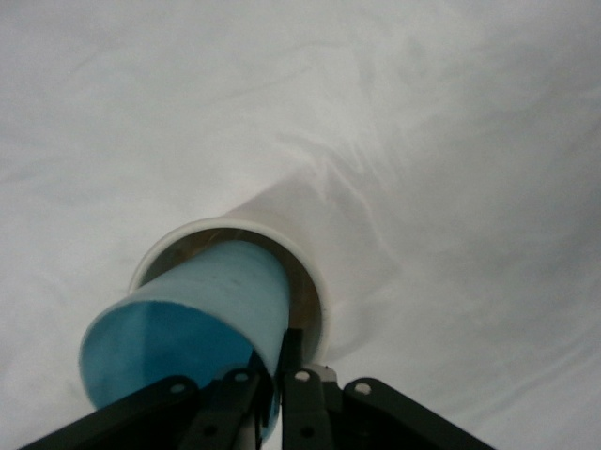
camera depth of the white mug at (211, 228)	0.214 meters.
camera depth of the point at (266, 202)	0.239 meters.
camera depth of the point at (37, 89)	0.222 meters.
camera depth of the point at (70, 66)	0.221 meters.
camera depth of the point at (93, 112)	0.226 meters.
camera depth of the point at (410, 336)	0.256 meters.
